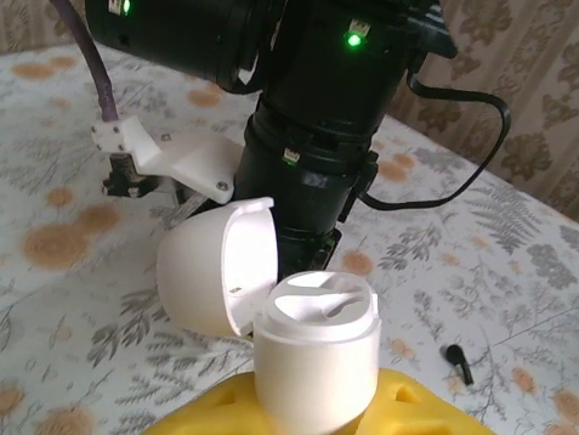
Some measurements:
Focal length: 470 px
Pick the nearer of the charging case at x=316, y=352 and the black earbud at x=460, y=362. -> The charging case
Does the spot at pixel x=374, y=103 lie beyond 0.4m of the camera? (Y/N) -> N
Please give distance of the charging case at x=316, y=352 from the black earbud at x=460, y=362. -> 0.329m
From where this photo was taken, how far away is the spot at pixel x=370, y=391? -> 0.074m
